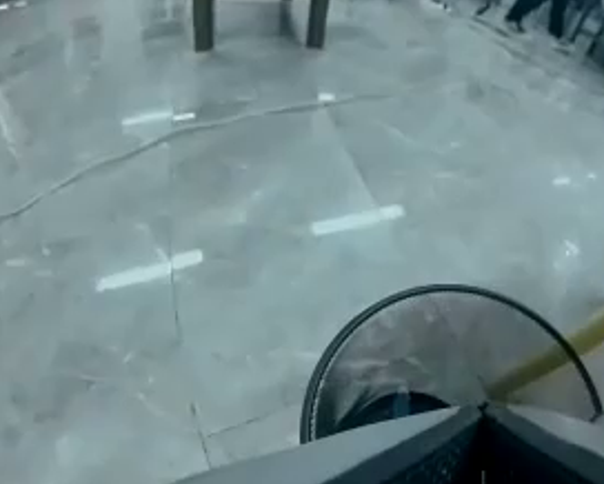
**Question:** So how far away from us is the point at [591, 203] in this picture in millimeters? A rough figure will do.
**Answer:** About 718 millimetres

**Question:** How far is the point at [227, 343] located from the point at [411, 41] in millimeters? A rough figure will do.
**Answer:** About 1511 millimetres

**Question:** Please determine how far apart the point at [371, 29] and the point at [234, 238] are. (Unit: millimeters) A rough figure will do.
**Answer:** About 1324 millimetres

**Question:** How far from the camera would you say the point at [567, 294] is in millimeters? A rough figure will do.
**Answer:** About 533 millimetres

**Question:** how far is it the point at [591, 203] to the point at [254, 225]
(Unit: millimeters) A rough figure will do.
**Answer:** About 904 millimetres

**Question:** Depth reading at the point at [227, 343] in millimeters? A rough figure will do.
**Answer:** About 533 millimetres

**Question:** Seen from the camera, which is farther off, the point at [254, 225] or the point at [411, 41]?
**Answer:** The point at [411, 41]

